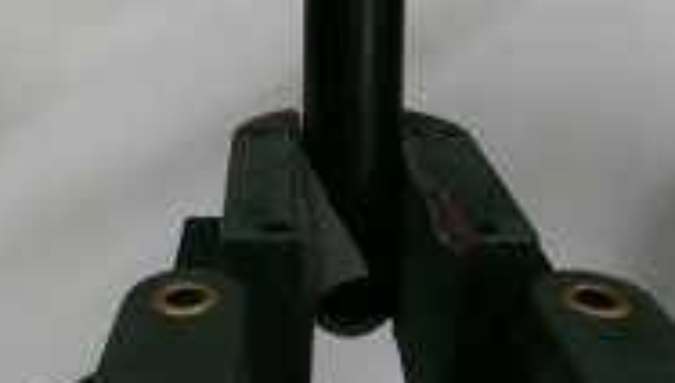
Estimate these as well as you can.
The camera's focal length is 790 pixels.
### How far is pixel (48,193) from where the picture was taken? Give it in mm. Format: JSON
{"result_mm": 195}

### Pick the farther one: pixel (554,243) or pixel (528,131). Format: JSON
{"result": "pixel (528,131)"}

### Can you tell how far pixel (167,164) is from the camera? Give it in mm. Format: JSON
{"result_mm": 211}

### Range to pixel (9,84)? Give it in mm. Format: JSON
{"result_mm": 228}

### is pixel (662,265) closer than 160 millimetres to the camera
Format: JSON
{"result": false}

